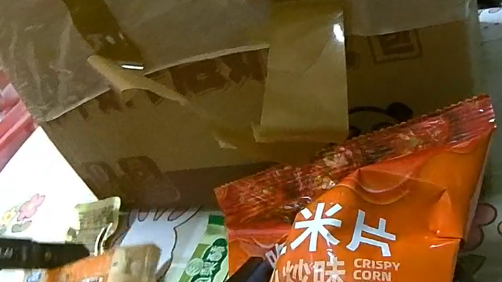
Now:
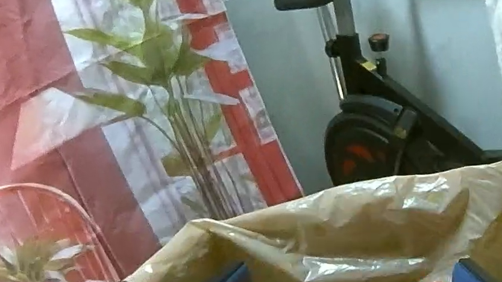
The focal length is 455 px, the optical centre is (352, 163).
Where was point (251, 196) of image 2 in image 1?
out of view
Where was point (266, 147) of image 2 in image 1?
out of view
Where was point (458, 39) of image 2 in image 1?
out of view
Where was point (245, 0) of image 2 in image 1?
out of view
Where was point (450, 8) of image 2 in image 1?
out of view
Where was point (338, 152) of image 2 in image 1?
out of view
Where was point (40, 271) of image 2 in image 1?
out of view
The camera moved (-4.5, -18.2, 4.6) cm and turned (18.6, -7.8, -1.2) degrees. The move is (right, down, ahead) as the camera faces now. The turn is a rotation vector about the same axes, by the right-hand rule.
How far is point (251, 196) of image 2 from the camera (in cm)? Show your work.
Same point in image 1: out of view, so can't triangulate
Depth by eye ≈ 108.8 cm
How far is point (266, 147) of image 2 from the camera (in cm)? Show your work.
Same point in image 1: out of view, so can't triangulate
Depth by eye ≈ 110.0 cm
